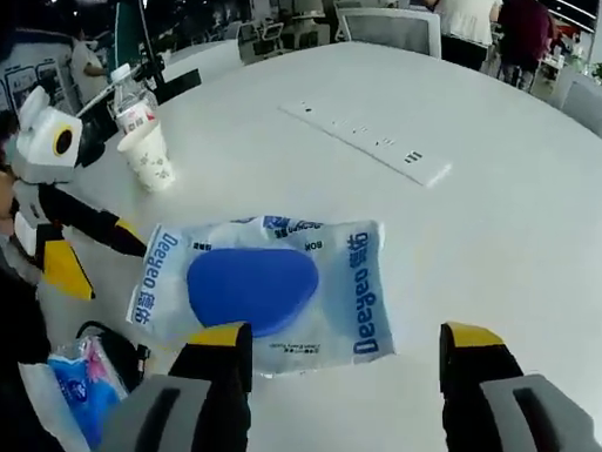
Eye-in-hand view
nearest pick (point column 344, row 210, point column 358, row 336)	point column 358, row 336
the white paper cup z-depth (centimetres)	27
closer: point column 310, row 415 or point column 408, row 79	point column 310, row 415
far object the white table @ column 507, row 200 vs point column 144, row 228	point column 144, row 228
